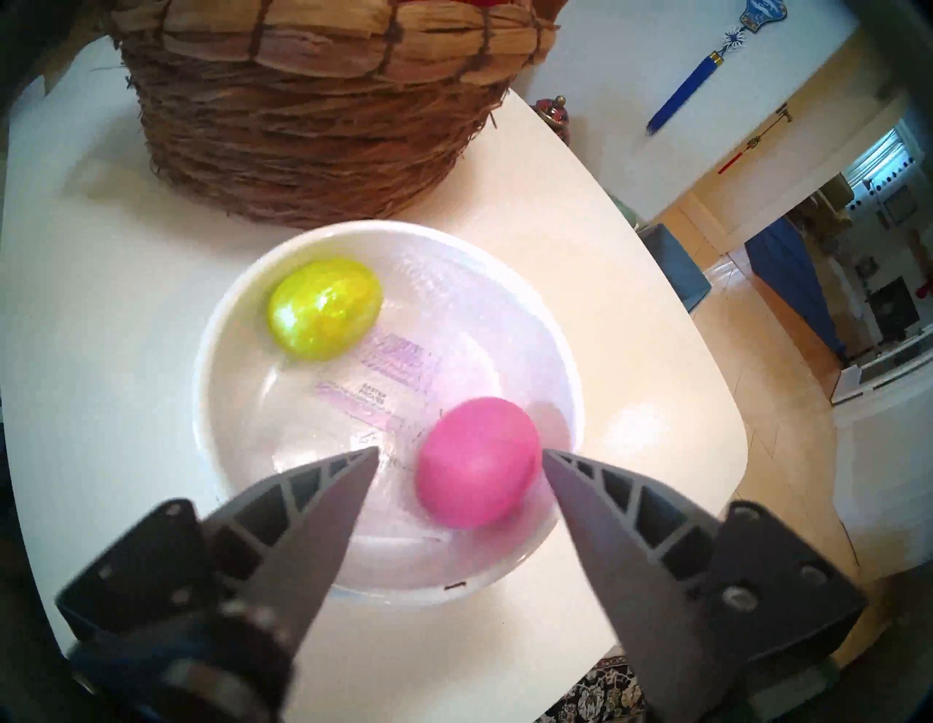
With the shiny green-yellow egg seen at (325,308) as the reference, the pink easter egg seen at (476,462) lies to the right in the picture.
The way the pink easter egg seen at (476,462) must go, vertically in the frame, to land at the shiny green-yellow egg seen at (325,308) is up.
